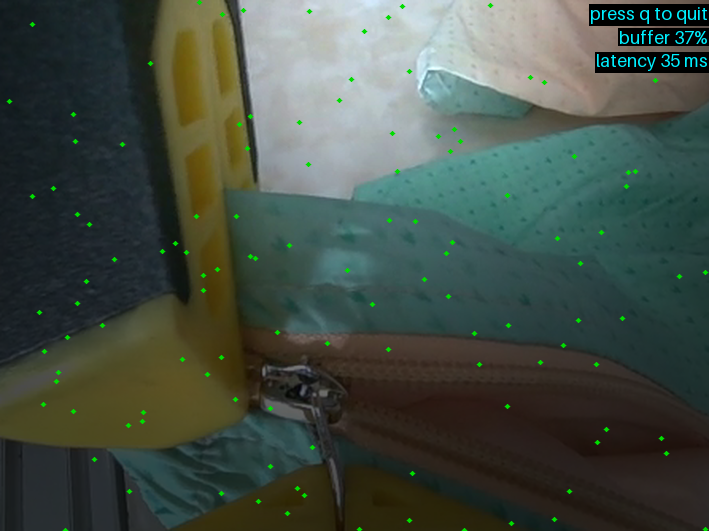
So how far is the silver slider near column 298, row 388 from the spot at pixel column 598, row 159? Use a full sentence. In the real scene, the silver slider near column 298, row 388 and the spot at pixel column 598, row 159 are separated by 20.2 cm, point to point.
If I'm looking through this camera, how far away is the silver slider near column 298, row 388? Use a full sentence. The camera is separated from the silver slider near column 298, row 388 by 8.7 cm.
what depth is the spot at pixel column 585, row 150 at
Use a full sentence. The z-distance from the camera to the spot at pixel column 585, row 150 is 25.3 cm.
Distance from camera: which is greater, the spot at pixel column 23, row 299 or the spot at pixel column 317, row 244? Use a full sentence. Out of the spot at pixel column 23, row 299 and the spot at pixel column 317, row 244, the one further from the camera is the spot at pixel column 317, row 244.
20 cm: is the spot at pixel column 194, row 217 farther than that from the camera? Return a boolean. False
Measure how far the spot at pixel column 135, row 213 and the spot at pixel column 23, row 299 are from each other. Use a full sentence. The straight-line distance between the spot at pixel column 135, row 213 and the spot at pixel column 23, row 299 is 1.5 cm.
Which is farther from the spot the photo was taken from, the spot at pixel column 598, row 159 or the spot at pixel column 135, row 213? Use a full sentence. In this photo, of the spot at pixel column 598, row 159 and the spot at pixel column 135, row 213, the more distant one is the spot at pixel column 598, row 159.
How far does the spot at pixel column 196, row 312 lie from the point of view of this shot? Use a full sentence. The camera depth at the spot at pixel column 196, row 312 is 6.7 cm.
